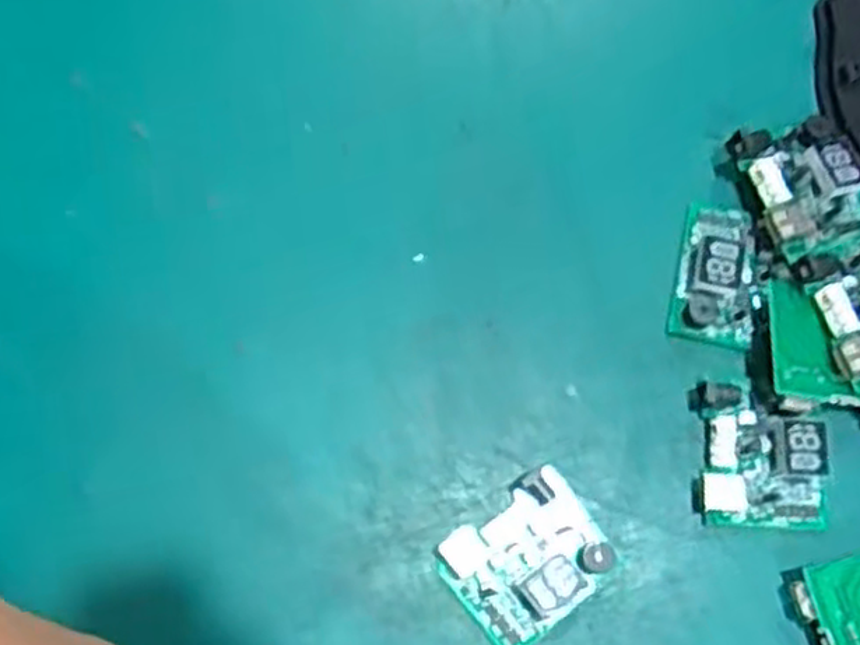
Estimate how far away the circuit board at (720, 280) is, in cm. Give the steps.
Edge pixels: (733, 210), (708, 344)
Real size ~ 5.3 cm
Size in pixels = sqrt((733 - 708)**2 + (344 - 210)**2) = 136 px
Focal length ~ 940 px
Distance from the camera = focal length * real size / size in pixels = 940 * 5.3 / 136 = 36.6 cm
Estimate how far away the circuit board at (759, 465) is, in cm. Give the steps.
Edge pixels: (737, 386), (738, 528)
Real size ~ 5.2 cm
Size in pixels = sqrt((738 - 737)**2 + (528 - 386)**2) = 142 px
Distance from the camera = focal length * real size / size in pixels = 940 * 5.2 / 142 = 34.4 cm
